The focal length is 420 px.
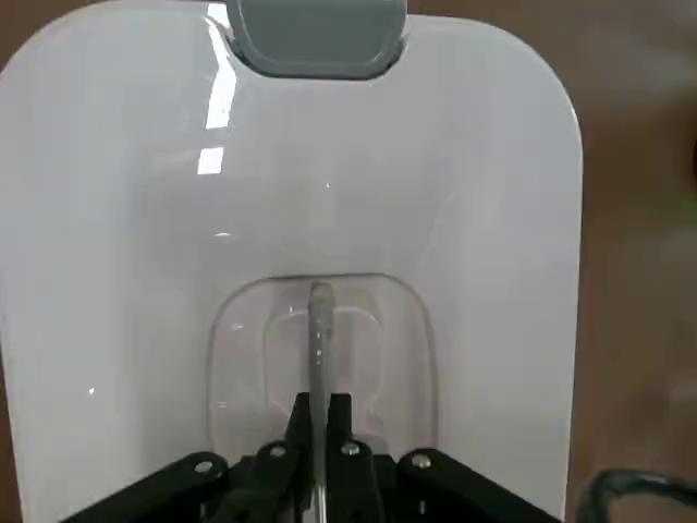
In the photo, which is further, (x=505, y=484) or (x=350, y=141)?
(x=505, y=484)

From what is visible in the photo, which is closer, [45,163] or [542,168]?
[45,163]

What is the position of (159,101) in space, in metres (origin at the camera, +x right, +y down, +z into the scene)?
(-0.066, -0.056, 0.146)

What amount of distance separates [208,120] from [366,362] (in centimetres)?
10.9

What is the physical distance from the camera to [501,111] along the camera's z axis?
0.17 meters

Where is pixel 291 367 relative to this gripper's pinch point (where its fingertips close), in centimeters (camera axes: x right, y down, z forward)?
(-1.4, -1.4, 1.0)

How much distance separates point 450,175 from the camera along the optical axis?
16.7cm

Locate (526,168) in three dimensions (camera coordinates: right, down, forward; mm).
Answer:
(72, -39, 172)

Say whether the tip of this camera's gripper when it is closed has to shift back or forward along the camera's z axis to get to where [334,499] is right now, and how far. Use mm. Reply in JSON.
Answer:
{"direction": "back", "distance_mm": 75}

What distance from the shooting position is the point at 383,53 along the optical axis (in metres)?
0.15

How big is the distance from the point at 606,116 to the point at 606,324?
0.23 m

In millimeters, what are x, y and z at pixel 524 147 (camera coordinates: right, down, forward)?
(71, -47, 171)

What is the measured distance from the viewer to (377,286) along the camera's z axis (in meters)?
0.17

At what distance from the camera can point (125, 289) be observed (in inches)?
5.95

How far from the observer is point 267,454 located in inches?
4.18

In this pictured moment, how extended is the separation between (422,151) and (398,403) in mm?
102

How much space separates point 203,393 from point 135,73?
0.12 meters

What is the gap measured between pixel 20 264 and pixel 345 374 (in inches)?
4.81

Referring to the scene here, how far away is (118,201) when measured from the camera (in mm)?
148

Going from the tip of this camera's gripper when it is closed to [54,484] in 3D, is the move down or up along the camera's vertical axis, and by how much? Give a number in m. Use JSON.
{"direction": "down", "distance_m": 0.026}

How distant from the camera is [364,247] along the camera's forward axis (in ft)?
0.54

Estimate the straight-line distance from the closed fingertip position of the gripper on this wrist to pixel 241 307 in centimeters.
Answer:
5.0

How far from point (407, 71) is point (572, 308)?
0.404ft

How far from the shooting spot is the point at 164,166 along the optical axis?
149mm
